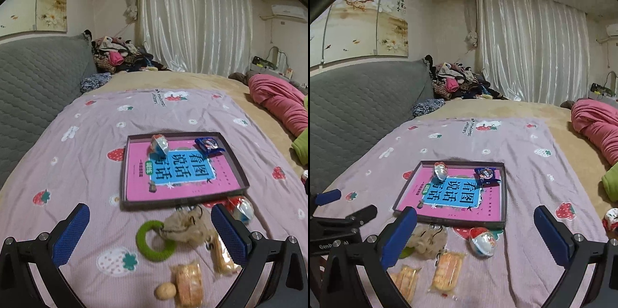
Judging by depth only, is the shallow box located at <454, 221> nearer to the viewer than the spot at <515, 89>?
Yes.
camera to the spot at <388, 149> longer than camera to the spot at <538, 92>?
No.
The spot at <545, 256> vs the spot at <505, 113>: is the first one nearer the camera?
Yes.
Depth to the spot at <498, 81>, please. Answer in a sentence.
The depth at the spot at <498, 81> is 86 inches.
Need depth of the spot at <554, 163> from the camera. Answer in a sentence.
The spot at <554, 163> sits 19 inches from the camera.
